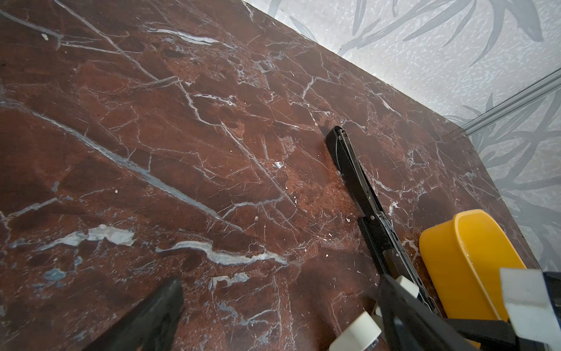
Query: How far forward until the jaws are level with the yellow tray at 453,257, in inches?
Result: 5.0 in.
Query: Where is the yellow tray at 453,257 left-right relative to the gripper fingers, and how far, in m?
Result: Right by 0.238 m.
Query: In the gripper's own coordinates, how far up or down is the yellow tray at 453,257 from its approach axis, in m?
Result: Down by 0.127 m.
